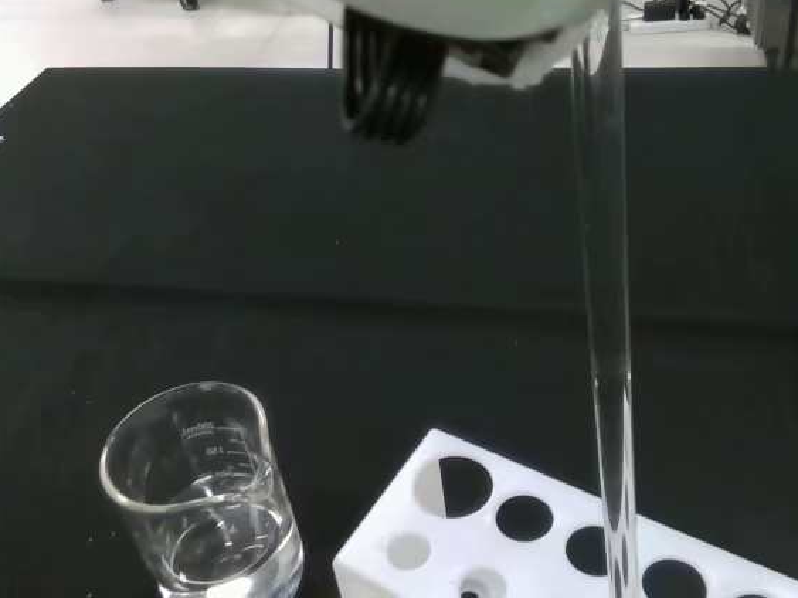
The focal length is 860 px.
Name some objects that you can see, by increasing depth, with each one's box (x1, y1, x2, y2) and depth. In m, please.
1. glass beaker: [99, 383, 303, 598], 0.405 m
2. white power strip: [628, 17, 713, 35], 2.525 m

